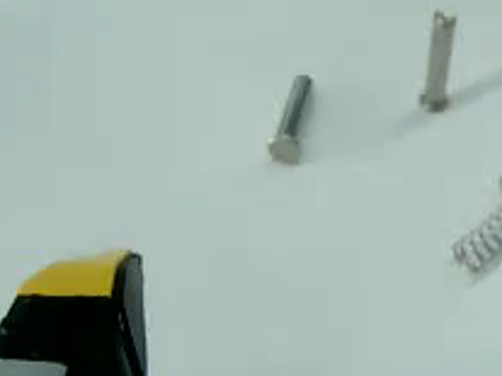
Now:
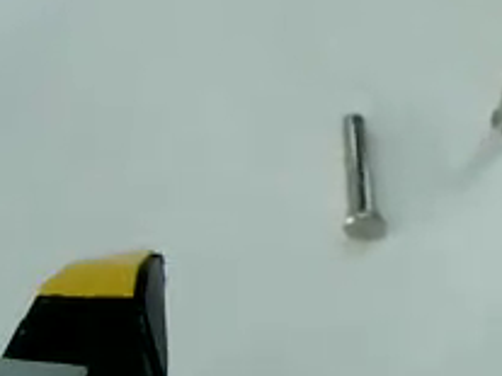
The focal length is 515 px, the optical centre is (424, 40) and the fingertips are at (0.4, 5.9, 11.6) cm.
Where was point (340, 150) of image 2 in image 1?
[287, 101]
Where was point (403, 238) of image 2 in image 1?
[315, 168]
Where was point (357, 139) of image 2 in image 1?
[301, 93]
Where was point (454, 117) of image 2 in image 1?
[394, 94]
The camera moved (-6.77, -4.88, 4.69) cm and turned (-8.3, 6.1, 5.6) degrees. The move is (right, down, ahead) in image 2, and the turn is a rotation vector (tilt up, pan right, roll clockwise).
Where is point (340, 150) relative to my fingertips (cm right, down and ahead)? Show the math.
In image 1: (287, 101)
Lens distortion: small
Corrected for the turn = (287, 101) rotated by (8.3, -6.1, -5.6) degrees = (231, 43)
Shift in x = 231 − 340 = -109 px
Pixels from centre = 231 − 424 = -193 px
Depth = (focal length × move right − pixels from centre × move ahead) ÷ shift = (515 × (-6.77) − (-193) × 4.69) ÷ (-109) = (-3486.55 − (-905.17)) ÷ (-109) = -2581.38 ÷ (-109) = 23.7 cm
Right of the camera ≈ -4.0 cm
Down from the camera ≈ 5.2 cm
Offset = (right, down, depth) − fingertips = (-4.0, 5.2, 23.7) − (0.4, 5.9, 11.6) = (-4.4, -0.7, 12.1) cm
If I closed now, would that point be between the fingertips? no
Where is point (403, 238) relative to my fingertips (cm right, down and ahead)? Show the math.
In image 1: (315, 168)
Lens distortion: large, but it mostly cancels out here
Corrected for the turn = (315, 168) rotated by (8.3, -6.1, -5.6) degrees = (270, 106)
Shift in x = 270 − 403 = -133 px
Pixels from centre = 270 − 424 = -154 px
Depth = (focal length × move right − pixels from centre × move ahead) ÷ shift = (515 × (-6.77) − (-154) × 4.69) ÷ (-133) = (-3486.55 − (-722.26)) ÷ (-133) = -2764.29 ÷ (-133) = 20.8 cm
Right of the camera ≈ -0.9 cm
Down from the camera ≈ 8.5 cm
Offset = (right, down, depth) − fingertips = (-0.9, 8.5, 20.8) − (0.4, 5.9, 11.6) = (-1.3, 2.6, 9.2) cm
If I closed now, would that point be between the fingertips? no
